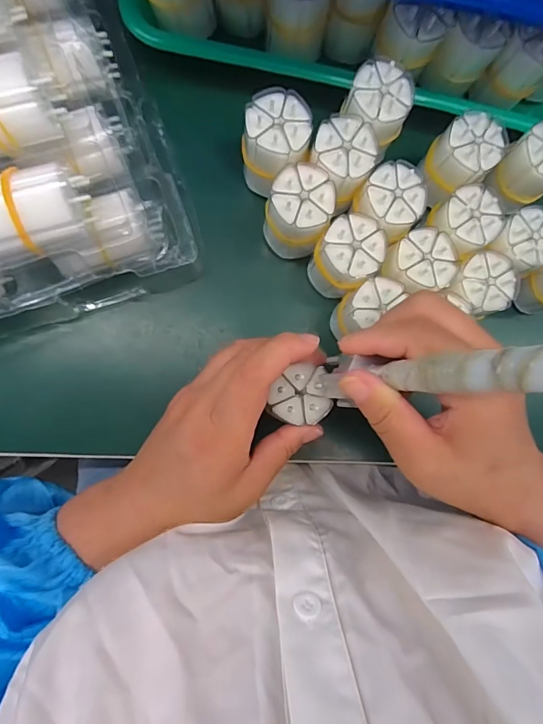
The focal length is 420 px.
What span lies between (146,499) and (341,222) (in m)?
0.195

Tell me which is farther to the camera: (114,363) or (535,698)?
(114,363)

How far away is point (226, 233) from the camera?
1.002ft

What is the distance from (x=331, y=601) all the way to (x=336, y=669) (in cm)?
3.1

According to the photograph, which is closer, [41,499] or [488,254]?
[488,254]

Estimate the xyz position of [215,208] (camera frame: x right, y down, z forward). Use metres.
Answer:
(-0.038, -0.105, 0.306)

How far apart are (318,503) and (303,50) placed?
30.2 cm

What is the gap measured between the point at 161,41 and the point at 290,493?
0.312 metres

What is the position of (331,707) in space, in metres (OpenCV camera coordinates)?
(0.022, 0.126, 0.141)

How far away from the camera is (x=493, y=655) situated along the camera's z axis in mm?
138

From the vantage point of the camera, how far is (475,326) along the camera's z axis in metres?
0.200

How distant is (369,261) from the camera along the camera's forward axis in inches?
9.95

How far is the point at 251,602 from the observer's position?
0.181 metres

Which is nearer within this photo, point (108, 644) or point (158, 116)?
point (108, 644)

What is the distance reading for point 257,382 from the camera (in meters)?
0.212

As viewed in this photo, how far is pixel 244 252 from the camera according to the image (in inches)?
12.03

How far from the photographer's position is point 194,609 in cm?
17.4

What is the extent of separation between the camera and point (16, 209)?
0.717 ft

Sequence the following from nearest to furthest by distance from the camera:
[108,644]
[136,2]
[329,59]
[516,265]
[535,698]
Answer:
1. [535,698]
2. [108,644]
3. [516,265]
4. [136,2]
5. [329,59]

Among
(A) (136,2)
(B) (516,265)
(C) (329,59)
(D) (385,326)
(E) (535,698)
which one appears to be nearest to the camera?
(E) (535,698)

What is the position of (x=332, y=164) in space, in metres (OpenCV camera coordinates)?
(0.037, -0.115, 0.255)

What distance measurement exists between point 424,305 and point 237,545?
155 mm

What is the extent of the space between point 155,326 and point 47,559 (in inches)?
6.09
